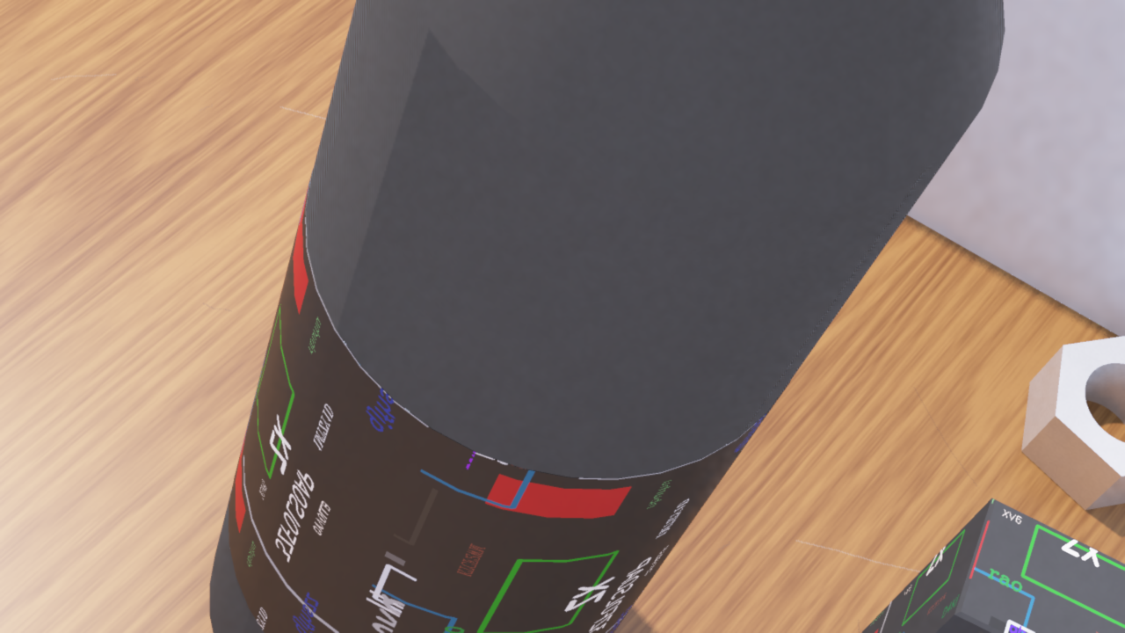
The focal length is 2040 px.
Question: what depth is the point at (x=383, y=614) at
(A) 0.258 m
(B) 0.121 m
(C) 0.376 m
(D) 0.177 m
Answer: C

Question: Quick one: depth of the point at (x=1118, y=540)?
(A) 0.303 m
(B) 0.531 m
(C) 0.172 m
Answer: B

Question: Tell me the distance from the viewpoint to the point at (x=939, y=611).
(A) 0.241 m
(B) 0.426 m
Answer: B

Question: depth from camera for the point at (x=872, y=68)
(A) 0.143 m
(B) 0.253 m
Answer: B

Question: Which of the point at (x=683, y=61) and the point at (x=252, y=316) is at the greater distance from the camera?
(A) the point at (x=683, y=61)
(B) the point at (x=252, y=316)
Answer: B

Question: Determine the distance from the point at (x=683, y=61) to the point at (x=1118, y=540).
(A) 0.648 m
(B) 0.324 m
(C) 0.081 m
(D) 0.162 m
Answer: B

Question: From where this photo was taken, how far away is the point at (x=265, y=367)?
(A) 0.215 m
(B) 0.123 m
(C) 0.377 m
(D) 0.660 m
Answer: C

